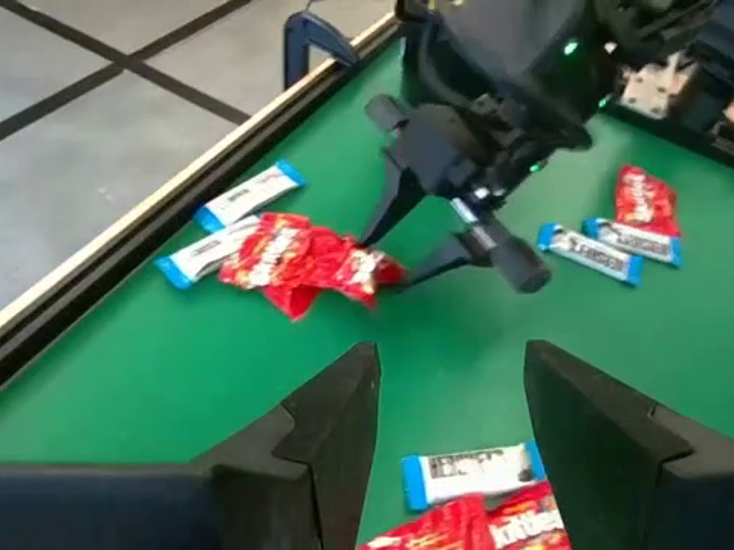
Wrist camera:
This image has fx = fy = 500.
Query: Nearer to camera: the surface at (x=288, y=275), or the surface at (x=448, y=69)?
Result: the surface at (x=288, y=275)
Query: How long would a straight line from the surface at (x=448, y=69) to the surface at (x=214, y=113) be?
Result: 153.8 centimeters
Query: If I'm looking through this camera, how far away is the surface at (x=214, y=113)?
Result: 182.5 centimeters
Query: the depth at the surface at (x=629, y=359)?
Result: 37.2 centimeters
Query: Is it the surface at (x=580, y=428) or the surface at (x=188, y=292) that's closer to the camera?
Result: the surface at (x=580, y=428)
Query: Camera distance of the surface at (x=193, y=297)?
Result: 37.4 centimeters
